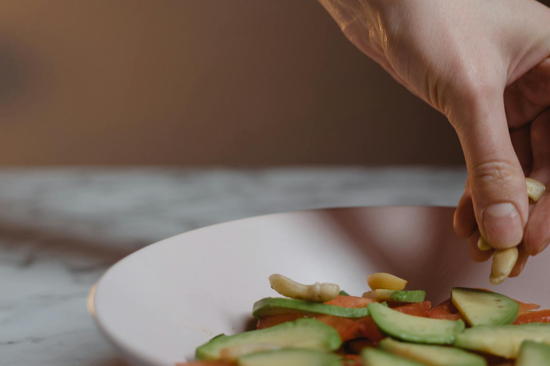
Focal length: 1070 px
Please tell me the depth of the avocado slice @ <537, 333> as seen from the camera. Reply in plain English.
The z-distance from the camera to the avocado slice @ <537, 333> is 16.7 inches.
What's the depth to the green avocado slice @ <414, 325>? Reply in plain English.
The z-distance from the camera to the green avocado slice @ <414, 325> is 17.0 inches.
